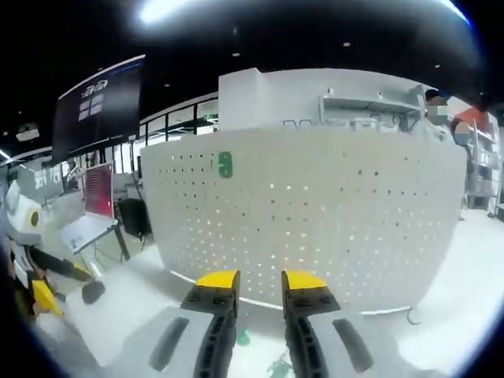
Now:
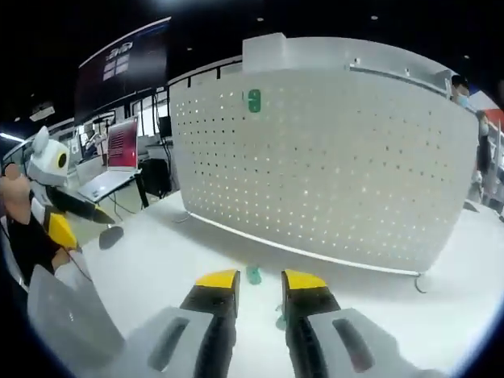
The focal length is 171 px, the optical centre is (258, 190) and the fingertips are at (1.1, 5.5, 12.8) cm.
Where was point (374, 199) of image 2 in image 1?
[363, 244]
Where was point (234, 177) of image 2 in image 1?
[210, 235]
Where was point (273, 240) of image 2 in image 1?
[256, 298]
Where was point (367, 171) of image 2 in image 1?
[352, 217]
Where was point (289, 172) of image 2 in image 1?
[268, 227]
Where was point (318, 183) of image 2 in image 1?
[300, 235]
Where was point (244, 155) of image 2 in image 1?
[219, 214]
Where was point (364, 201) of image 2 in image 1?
[353, 248]
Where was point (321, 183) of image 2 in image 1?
[304, 234]
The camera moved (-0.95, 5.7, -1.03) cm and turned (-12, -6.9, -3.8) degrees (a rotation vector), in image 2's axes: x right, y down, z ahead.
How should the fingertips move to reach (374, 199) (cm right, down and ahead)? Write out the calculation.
Match in image 1: (363, 244)
Lens distortion: too large to triangulate
Estimated depth ≈ 24.5 cm
Right of the camera ≈ 20.0 cm
Down from the camera ≈ 1.5 cm
Offset = (right, down, depth) − fingertips = (20.0, 1.5, 24.5) − (1.1, 5.5, 12.8) = (18.9, -4.0, 11.7) cm
Would the fingertips close on that exact spot? no
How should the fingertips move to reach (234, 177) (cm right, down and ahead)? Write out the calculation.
Match in image 1: (210, 235)
Lens distortion: too large to triangulate
Estimated depth ≈ 37.0 cm
Right of the camera = (x − centre x) × depth / focal length = (234 − 258) × 37.0 / 171 = -5.2 cm
Down from the camera = (y − centre y) × depth / focal length = (177 − 190) × 37.0 / 171 = -2.8 cm
Offset = (right, down, depth) − fingertips = (-5.2, -2.8, 37.0) − (1.1, 5.5, 12.8) = (-6.3, -8.3, 24.2) cm
Would the fingertips close on that exact spot? no
